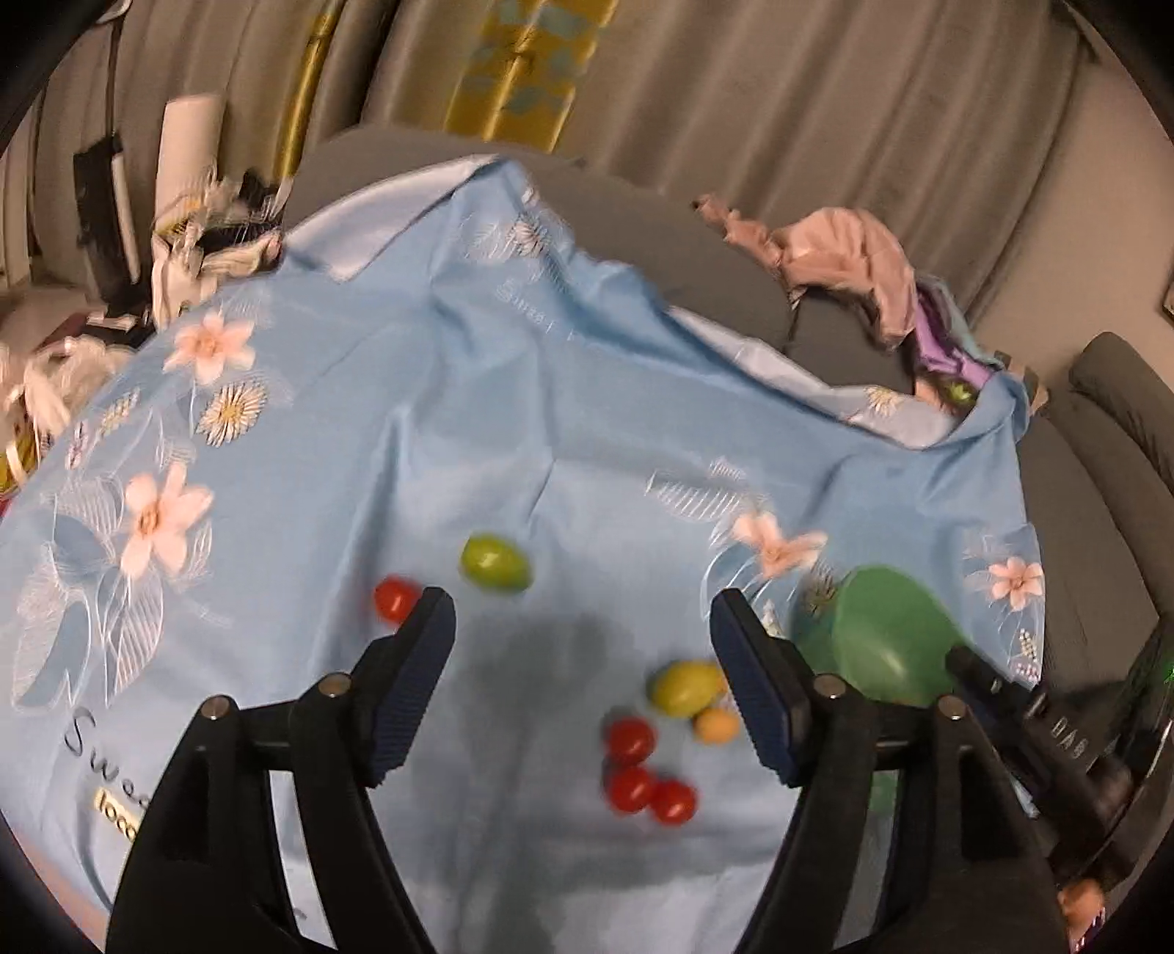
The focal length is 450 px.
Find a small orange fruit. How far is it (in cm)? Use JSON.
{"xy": [715, 726], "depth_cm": 22.7}
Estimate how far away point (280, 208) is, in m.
0.44
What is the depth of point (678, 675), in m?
0.24
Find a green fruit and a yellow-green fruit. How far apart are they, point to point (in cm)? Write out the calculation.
Green fruit: pixel (495, 563), depth ≈ 25.5 cm
Yellow-green fruit: pixel (682, 686), depth ≈ 23.2 cm
Offset across the image ≈ 12.7 cm
Depth offset = 25.5 - 23.2 = 2.3 cm
Distance = √(offset across the image² + depth offset²) = √(12.7² + 2.3²) = 12.9 cm
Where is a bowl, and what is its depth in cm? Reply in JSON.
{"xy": [888, 643], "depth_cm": 32.0}
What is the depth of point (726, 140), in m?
0.74
